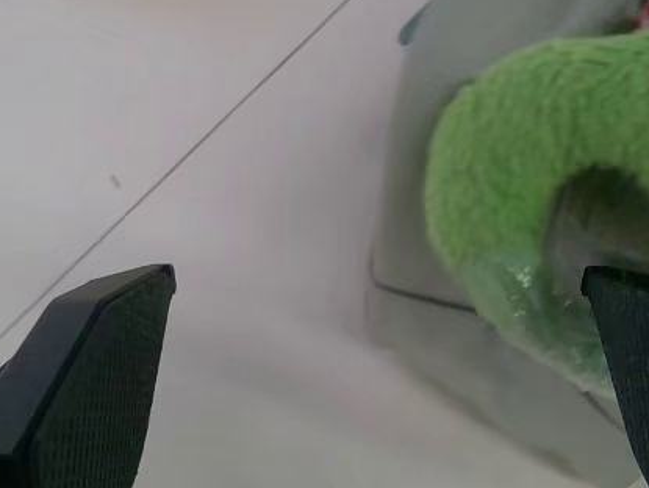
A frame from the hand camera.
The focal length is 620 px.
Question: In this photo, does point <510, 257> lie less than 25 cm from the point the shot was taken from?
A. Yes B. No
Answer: A

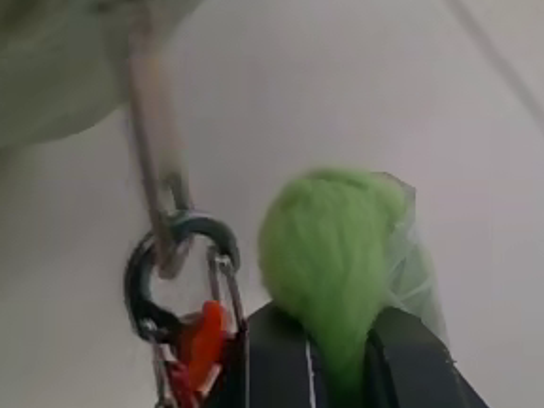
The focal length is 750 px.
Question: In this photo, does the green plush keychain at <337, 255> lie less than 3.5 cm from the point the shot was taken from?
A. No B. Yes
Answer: A

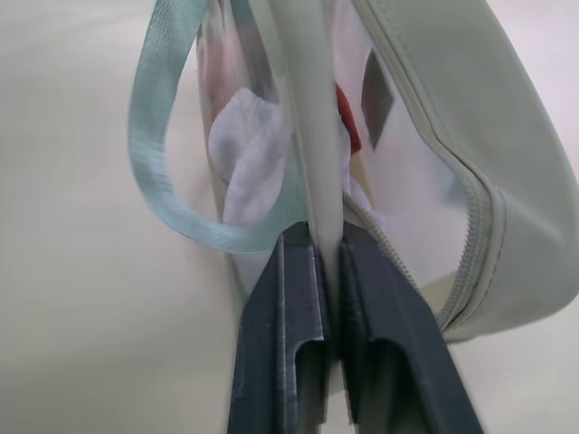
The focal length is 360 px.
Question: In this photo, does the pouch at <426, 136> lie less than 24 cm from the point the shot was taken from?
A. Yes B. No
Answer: A

